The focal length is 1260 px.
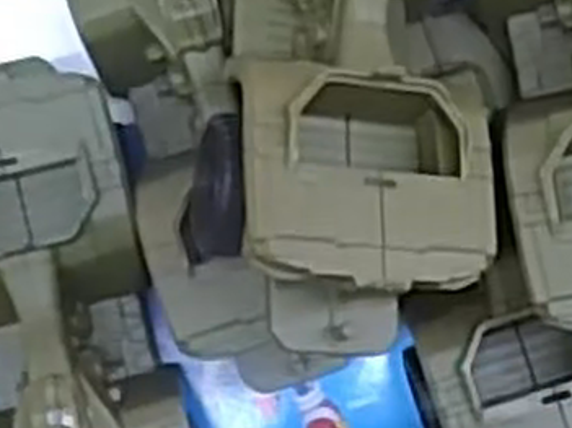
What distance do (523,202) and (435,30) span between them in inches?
3.54

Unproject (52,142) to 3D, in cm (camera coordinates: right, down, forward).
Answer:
(-8.0, -2.5, 43.8)

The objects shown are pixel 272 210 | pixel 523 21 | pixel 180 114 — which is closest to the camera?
pixel 272 210

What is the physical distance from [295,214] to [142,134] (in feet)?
0.461

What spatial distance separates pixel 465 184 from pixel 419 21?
87mm

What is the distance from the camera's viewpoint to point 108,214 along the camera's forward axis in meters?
0.438

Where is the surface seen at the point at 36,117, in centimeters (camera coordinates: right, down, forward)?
(-8.6, -3.3, 43.9)

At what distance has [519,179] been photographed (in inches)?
14.98

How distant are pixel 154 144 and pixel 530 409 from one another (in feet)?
0.561

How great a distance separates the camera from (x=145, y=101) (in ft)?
1.586

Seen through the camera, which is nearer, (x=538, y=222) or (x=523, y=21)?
(x=538, y=222)

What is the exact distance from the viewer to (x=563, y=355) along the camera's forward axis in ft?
1.483

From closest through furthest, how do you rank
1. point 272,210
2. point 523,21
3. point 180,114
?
1. point 272,210
2. point 523,21
3. point 180,114

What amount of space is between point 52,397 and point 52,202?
8.1 centimetres

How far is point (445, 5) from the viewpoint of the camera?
1.465ft

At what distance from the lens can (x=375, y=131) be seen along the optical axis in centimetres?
39.9

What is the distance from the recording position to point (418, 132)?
0.403 m

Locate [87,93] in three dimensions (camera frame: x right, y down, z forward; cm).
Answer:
(-6.9, -4.2, 44.2)

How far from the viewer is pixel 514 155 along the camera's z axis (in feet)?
1.254

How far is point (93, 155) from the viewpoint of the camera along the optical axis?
43.8 centimetres

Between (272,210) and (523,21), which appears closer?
(272,210)

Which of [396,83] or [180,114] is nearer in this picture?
[396,83]

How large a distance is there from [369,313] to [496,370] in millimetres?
82
